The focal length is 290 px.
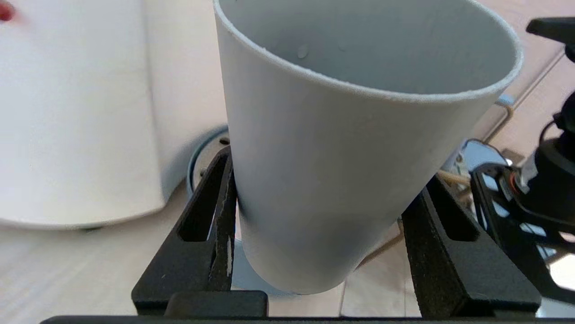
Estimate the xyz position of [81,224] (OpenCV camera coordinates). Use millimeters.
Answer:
(-141, 40, 197)

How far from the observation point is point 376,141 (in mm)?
63

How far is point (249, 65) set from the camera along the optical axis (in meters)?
0.06

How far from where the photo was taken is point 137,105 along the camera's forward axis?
0.506 ft

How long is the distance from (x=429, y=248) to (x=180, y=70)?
0.490 ft

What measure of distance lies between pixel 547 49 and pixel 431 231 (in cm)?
149.4

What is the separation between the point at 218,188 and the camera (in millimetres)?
110

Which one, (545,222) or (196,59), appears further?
(545,222)

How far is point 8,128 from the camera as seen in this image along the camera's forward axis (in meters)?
0.14

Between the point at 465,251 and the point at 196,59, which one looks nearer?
the point at 465,251

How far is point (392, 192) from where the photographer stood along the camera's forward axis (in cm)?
8.0

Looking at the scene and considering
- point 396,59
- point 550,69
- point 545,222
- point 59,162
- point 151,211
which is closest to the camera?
point 396,59

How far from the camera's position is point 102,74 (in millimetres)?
135

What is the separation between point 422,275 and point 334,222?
3.3cm

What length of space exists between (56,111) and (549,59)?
156.8 centimetres

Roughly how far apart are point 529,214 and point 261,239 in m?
0.42

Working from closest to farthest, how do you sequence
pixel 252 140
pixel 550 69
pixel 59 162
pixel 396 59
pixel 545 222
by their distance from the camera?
pixel 252 140 < pixel 396 59 < pixel 59 162 < pixel 545 222 < pixel 550 69

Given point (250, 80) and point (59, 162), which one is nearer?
point (250, 80)

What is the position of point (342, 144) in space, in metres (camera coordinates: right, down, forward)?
(0.012, -0.005, 0.066)

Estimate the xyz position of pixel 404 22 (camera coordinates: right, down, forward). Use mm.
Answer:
(40, -49, 101)

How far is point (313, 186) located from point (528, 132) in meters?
1.58

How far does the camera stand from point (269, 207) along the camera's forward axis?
9.5cm

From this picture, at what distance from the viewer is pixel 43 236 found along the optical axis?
194mm
